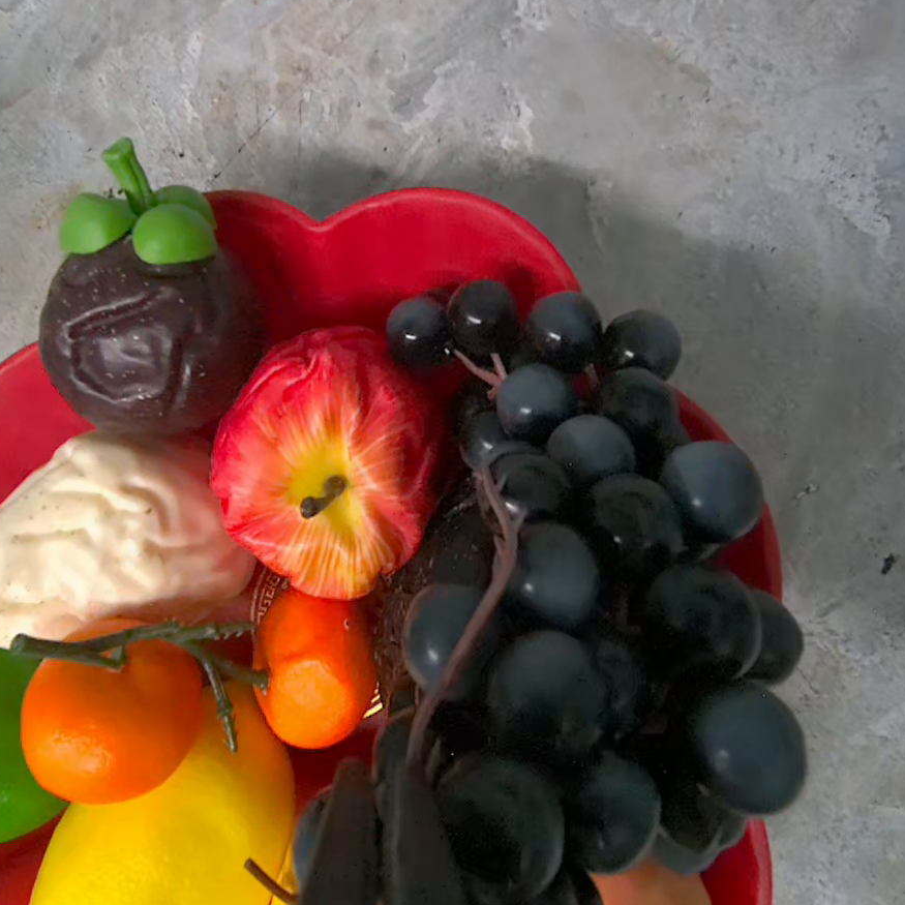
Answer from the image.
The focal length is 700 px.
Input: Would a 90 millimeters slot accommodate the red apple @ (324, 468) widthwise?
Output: Yes
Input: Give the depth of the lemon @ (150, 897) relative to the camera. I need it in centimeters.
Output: It's roughly 17.7 centimeters from the lens.
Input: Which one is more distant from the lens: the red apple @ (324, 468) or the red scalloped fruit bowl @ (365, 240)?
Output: Looks like the red scalloped fruit bowl.
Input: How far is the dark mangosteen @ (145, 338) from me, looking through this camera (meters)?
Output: Close to 0.178 meters.
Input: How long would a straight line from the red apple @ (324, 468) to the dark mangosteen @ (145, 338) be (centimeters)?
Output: Roughly 5.5 centimeters.
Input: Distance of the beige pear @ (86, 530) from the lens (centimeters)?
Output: 19.1 centimeters or so.
